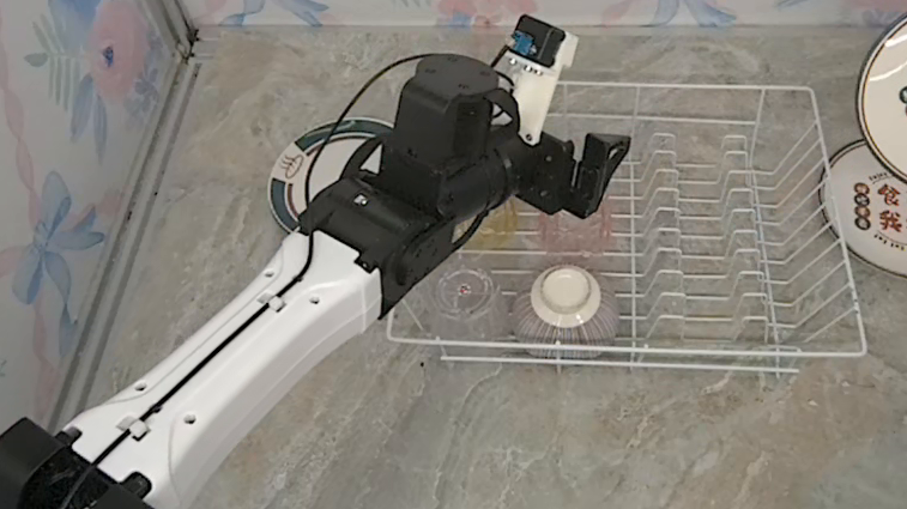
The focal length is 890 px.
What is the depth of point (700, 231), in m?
1.033
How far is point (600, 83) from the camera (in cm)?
117.7
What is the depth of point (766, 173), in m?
1.072
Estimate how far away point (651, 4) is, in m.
1.235
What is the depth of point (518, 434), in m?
0.886
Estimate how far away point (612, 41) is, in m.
1.221
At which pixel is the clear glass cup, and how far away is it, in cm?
(464, 291), 86.1 cm
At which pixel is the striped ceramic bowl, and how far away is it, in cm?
(566, 297), 89.3 cm
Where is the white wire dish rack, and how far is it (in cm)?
(713, 236), 102.5 cm
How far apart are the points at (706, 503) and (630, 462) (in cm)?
7.9
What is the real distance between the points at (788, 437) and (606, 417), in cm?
18.0
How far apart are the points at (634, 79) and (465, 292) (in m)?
0.431
